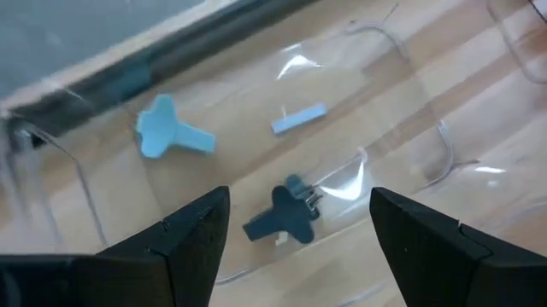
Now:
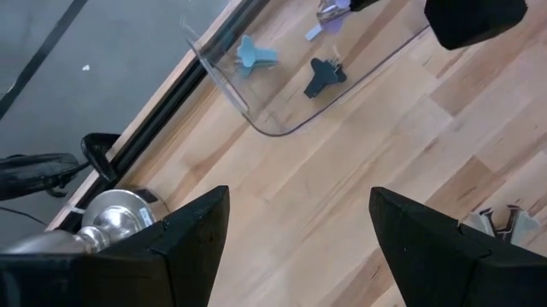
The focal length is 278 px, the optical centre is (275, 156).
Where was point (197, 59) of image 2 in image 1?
[60, 96]
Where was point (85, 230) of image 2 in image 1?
out of view
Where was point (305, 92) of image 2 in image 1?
[246, 228]
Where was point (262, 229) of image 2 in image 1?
out of view
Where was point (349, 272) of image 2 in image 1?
out of view
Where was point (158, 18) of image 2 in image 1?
[91, 0]
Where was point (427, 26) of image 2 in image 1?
[445, 174]
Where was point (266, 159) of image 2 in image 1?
out of view
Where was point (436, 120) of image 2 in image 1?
out of view
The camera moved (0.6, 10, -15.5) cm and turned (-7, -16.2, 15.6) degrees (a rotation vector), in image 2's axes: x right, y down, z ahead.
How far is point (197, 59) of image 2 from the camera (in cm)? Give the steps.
Same point in image 1: (60, 96)
Lens distortion: small
Corrected for the turn = (60, 96) rotated by (7, 16.2, -15.6) degrees = (151, 115)
Shift in y = 115 - 59 = 56 px
Pixels from centre = 115 - 156 = -41 px
Depth = (focal length * move down - pixels from centre * move ahead) / shift = (278 * 10 - (-41) * (-15.5)) / 56 = (2780 - 635.5) / 56 = 2144.5 / 56 = 38.3 cm
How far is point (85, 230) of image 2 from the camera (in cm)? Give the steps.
Same point in image 1: out of view, so can't triangulate
Depth by eye ~ 32.8 cm
